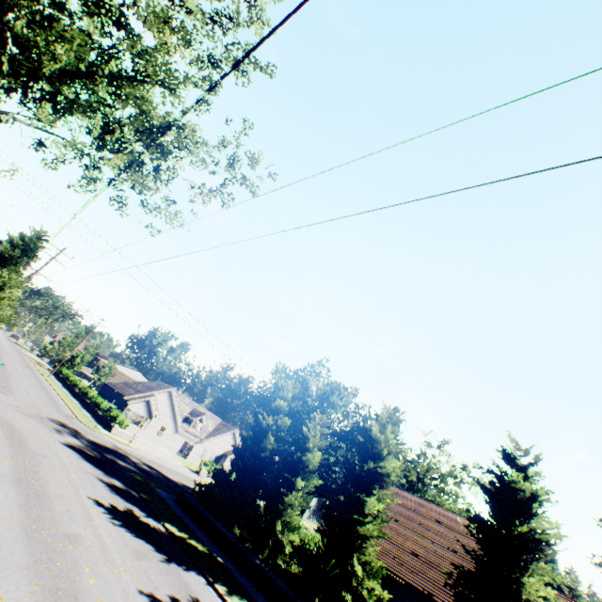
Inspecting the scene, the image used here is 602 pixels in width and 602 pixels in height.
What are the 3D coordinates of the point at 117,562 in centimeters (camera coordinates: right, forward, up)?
(-610, 998, -866)

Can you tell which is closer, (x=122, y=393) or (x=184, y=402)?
(x=122, y=393)

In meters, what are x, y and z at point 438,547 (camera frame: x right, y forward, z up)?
(7.60, 16.59, -13.61)

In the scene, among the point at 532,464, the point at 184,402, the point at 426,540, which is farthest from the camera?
the point at 184,402

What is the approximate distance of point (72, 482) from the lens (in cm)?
1420

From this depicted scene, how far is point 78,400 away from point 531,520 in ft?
164

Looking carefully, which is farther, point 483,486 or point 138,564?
point 483,486

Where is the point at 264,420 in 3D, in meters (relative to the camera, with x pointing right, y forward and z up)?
(-2.58, 21.42, -8.54)

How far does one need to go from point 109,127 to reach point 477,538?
2625 centimetres

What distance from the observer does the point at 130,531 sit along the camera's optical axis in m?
12.6

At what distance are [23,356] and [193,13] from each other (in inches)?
2824

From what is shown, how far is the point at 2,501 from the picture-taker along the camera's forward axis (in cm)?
963

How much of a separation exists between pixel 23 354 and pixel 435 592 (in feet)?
262

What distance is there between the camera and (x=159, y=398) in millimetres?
44812

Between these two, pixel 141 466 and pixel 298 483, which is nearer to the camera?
pixel 298 483

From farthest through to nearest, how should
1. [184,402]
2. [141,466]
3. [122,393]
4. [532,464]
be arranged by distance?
1. [184,402]
2. [122,393]
3. [141,466]
4. [532,464]

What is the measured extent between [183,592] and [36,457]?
32.6 ft

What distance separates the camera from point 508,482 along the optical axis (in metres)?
12.8

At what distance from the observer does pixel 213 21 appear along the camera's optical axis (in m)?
13.0

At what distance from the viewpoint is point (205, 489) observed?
1934 centimetres

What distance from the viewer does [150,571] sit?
10.6 meters

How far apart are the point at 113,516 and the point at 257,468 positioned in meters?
9.54

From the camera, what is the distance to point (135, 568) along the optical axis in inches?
403
